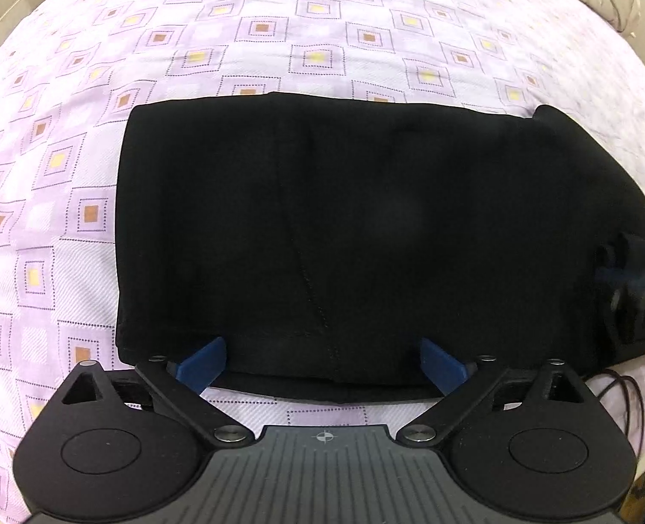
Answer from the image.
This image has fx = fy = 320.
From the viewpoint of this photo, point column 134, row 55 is 0.19 meters away.
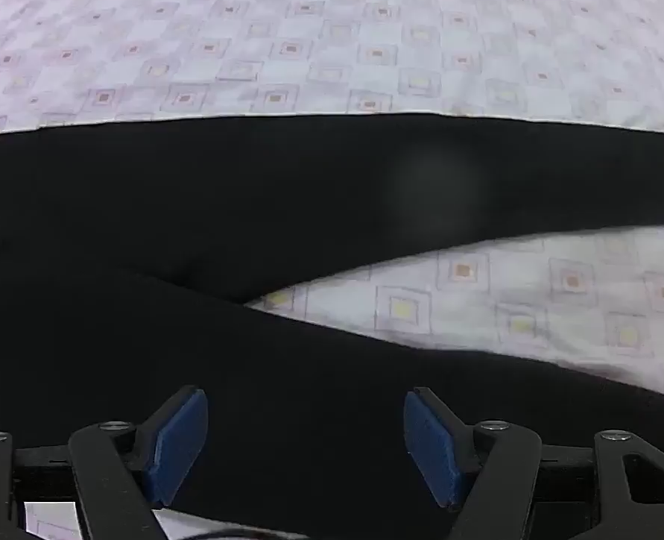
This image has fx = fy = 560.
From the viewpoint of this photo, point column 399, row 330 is 0.36 meters away.
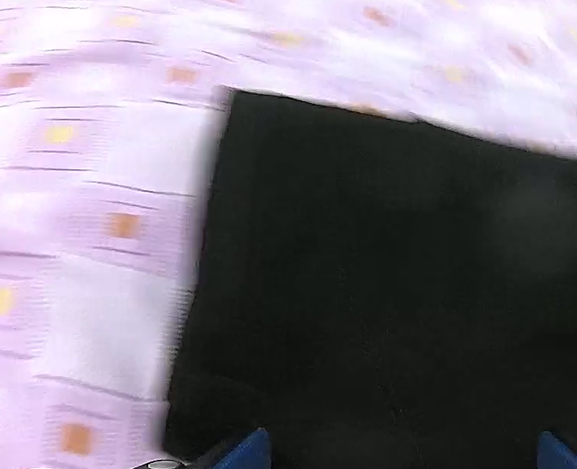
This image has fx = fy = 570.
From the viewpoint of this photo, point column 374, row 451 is 0.18 meters away.
